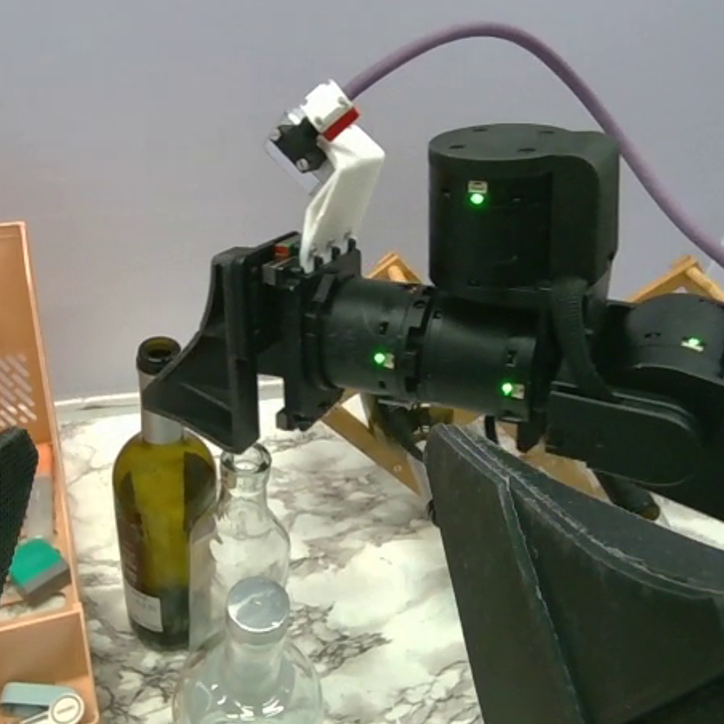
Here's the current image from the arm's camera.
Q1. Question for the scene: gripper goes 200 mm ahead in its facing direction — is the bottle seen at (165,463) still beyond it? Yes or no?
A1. No.

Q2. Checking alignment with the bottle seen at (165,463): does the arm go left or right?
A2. left

